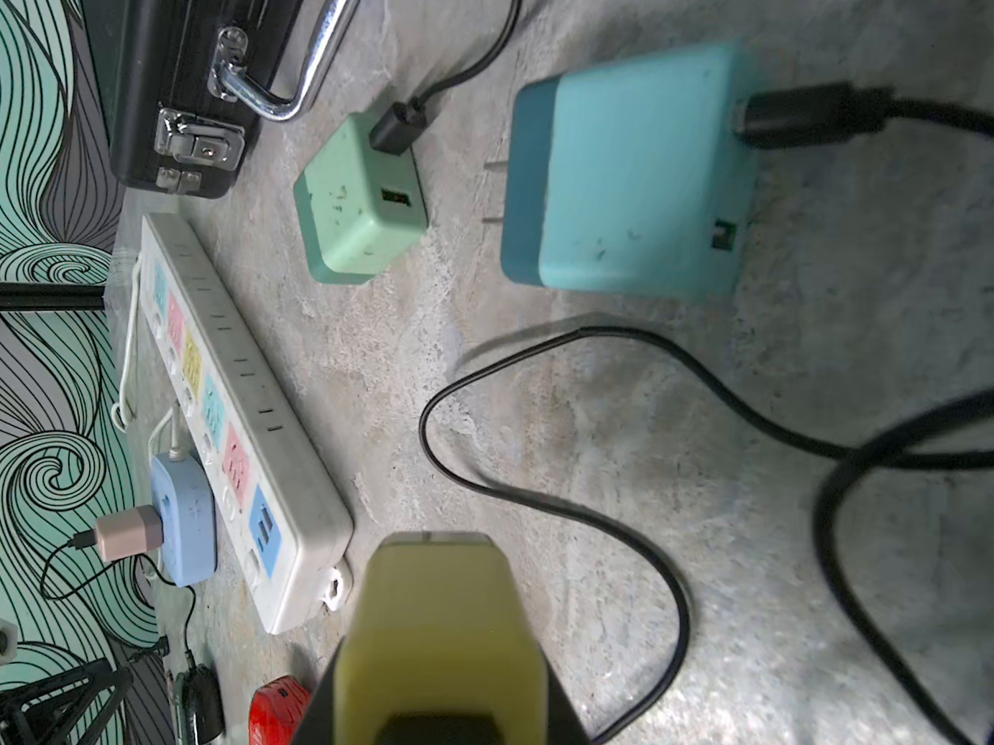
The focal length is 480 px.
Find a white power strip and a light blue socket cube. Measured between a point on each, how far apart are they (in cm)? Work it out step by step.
White power strip: pixel (278, 498), depth ~ 22.4 cm
Light blue socket cube: pixel (632, 169), depth ~ 9.3 cm
Offset across the image ~ 13.9 cm
Depth offset = 22.4 - 9.3 = 13.1 cm
Distance = sqrt(offset across the image**2 + depth offset**2) = sqrt(13.9**2 + 13.1**2) = 19.1 cm
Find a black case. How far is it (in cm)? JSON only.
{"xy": [158, 7], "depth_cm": 20.1}
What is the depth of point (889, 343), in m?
0.087
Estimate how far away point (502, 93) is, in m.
0.147
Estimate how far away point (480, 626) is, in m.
0.064
